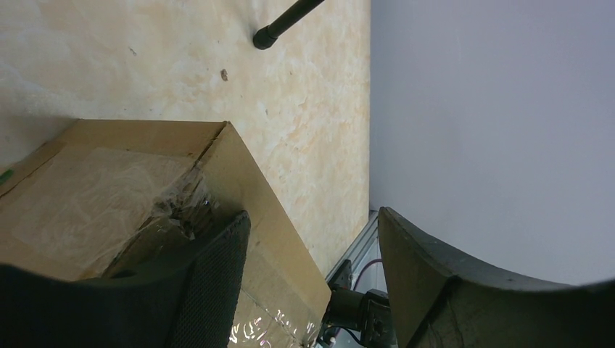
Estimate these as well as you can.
The depth of the spot at (x=471, y=51) is 60.2 cm.
Checking the spot at (x=153, y=64) against the spot at (x=422, y=138), the farther from the camera turns out to be the spot at (x=422, y=138).
The spot at (x=219, y=206) lies at a distance from the spot at (x=153, y=64) of about 15.2 cm.
The front-to-back separation from the spot at (x=219, y=206) back to the spot at (x=312, y=208) is 35.0 cm.
The z-distance from the camera to the spot at (x=562, y=44) is 53.8 cm.
